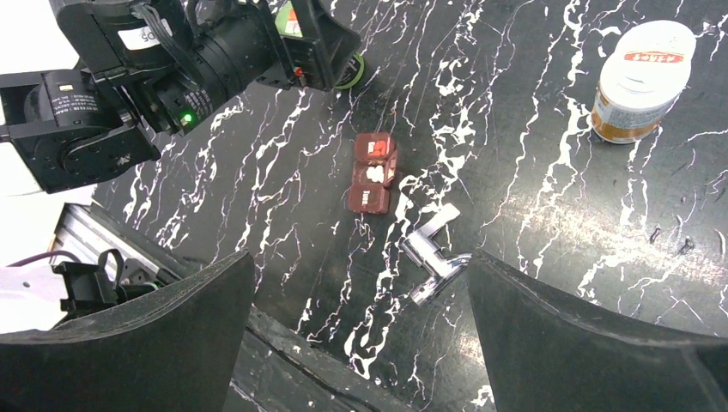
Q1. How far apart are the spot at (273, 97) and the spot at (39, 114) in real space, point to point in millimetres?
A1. 294

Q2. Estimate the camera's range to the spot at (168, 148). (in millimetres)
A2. 589

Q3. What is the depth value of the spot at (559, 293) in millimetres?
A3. 98

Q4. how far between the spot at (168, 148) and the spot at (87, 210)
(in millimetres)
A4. 228

